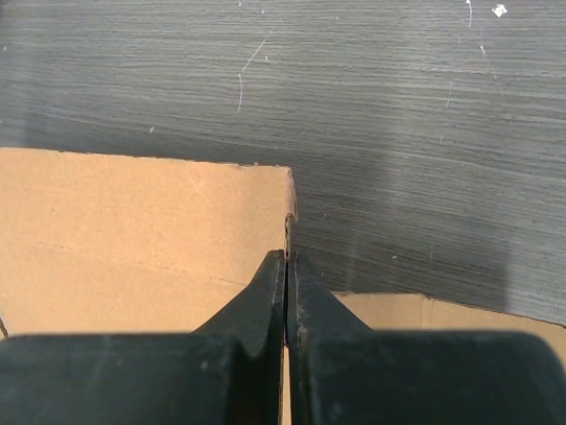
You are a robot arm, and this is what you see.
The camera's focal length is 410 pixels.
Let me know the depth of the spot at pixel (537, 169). 232 mm
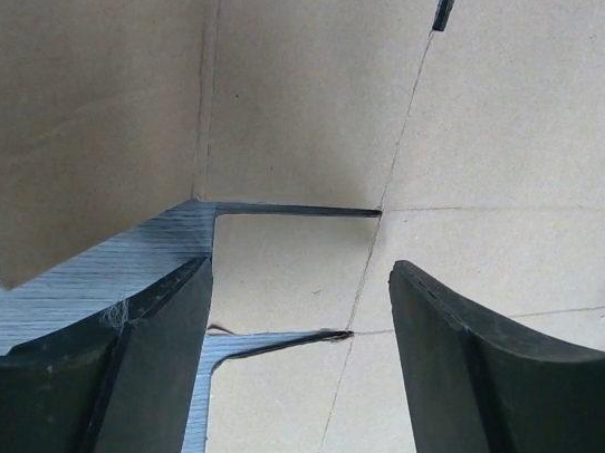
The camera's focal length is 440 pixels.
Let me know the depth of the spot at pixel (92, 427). 69 mm
